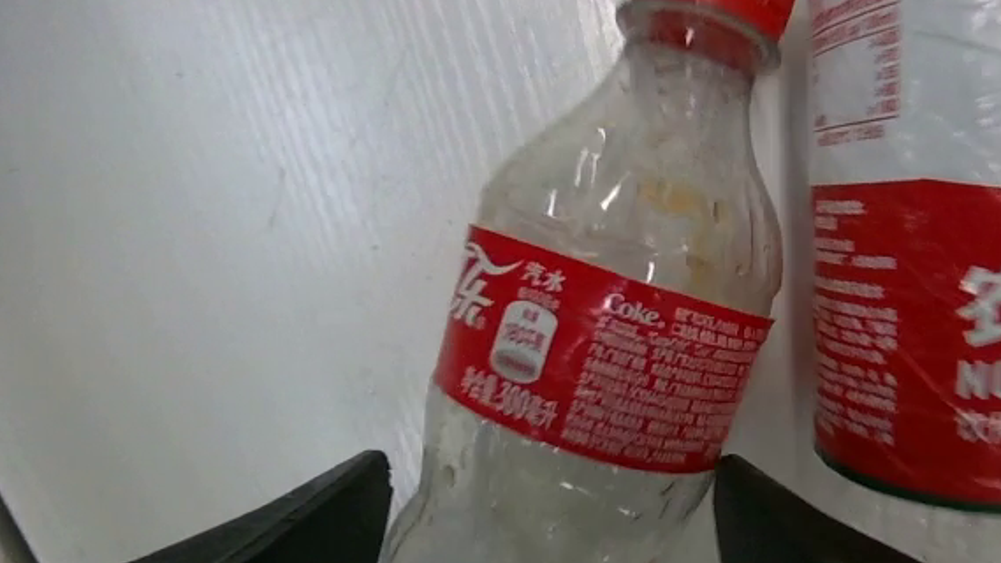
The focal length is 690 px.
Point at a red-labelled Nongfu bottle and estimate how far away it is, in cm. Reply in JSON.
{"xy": [964, 298], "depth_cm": 10.3}
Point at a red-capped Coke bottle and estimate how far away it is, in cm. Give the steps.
Position in the image: (586, 438)
Edges: (451, 307), (745, 384)
Span in the image = √((745 − 451)² + (384 − 307)²) = 304 px
True span ≈ 5.5 cm
Distance = focal length × true span / span in the image = 690 × 5.5 / 304 = 12.5 cm
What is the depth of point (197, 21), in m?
0.156
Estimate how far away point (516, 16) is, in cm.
14.9
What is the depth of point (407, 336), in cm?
17.2
